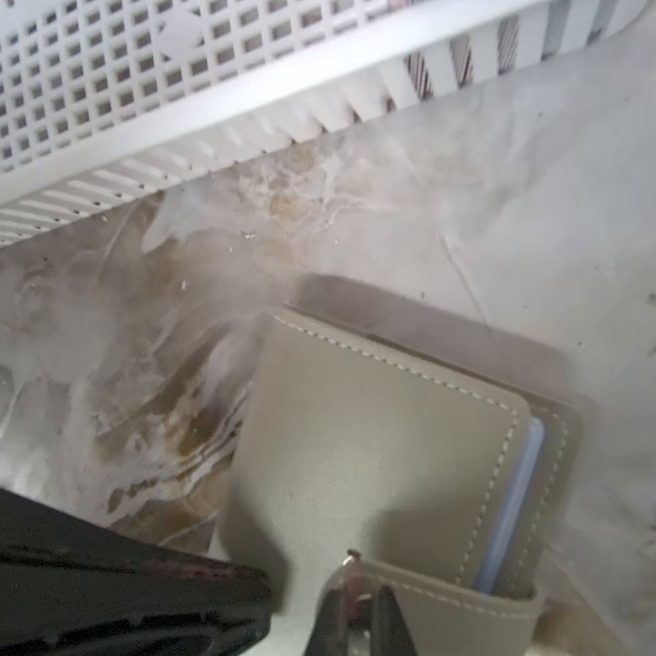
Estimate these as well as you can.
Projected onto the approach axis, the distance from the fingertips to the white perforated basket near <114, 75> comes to 0.111 m.
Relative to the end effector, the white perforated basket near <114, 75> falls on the left.
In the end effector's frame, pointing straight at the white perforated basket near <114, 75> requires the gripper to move up.
